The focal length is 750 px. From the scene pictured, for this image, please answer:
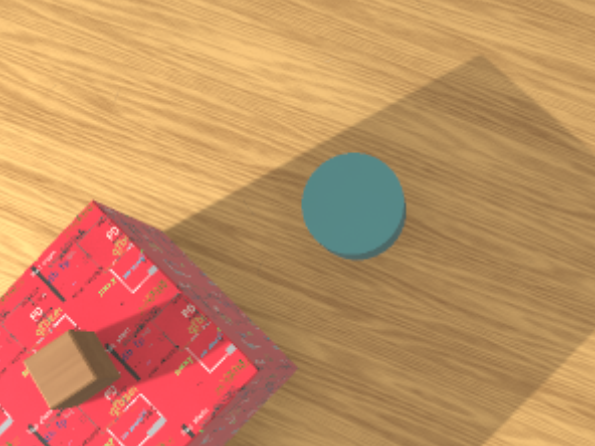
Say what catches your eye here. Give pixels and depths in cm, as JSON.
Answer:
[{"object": "cylinder", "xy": [354, 205], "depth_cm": 40.3}, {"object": "block", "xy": [71, 368], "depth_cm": 32.2}, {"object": "box", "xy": [153, 350], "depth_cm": 34.2}]

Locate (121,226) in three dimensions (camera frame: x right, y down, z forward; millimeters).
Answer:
(-81, 3, 362)

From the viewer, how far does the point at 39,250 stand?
459 millimetres

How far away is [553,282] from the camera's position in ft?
1.30

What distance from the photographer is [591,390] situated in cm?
38.2

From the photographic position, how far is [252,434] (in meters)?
0.41

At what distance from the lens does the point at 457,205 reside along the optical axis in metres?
0.41

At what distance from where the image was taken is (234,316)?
1.290 ft

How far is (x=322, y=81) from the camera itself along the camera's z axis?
44.3 cm

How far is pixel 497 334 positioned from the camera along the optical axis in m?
0.40
